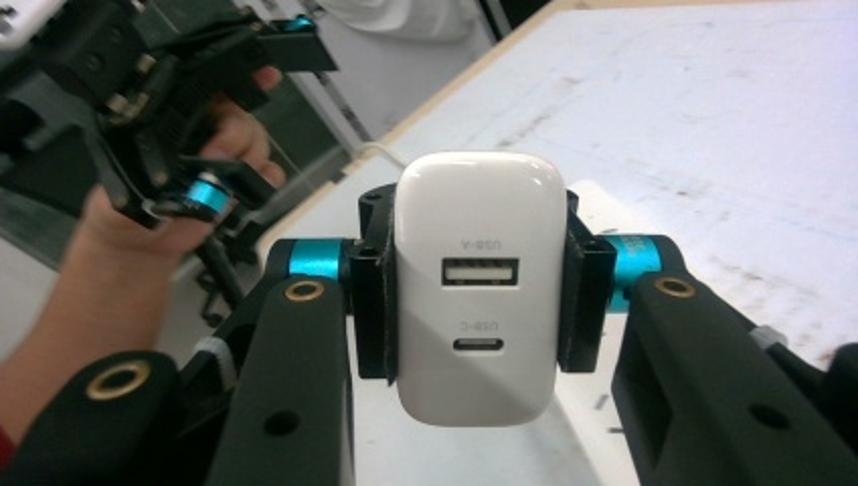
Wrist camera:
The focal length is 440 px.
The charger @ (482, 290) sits 3 inches from the camera.
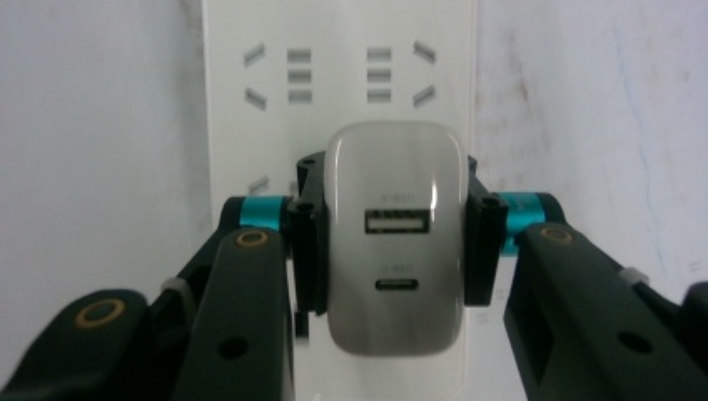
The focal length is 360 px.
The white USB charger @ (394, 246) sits 3 inches from the camera.
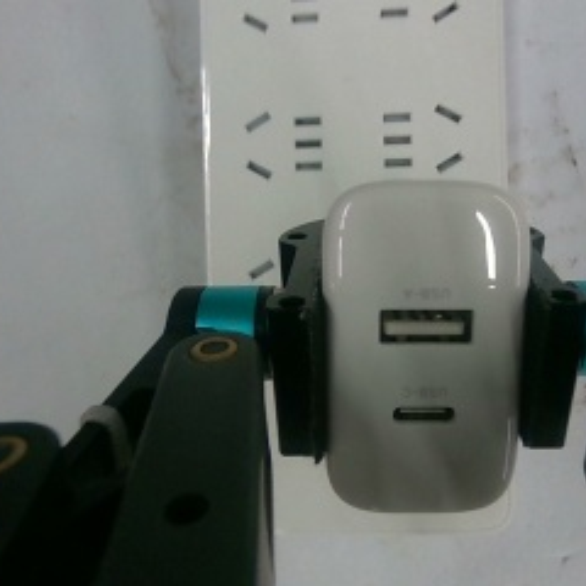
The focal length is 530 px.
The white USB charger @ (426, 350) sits 4 inches from the camera.
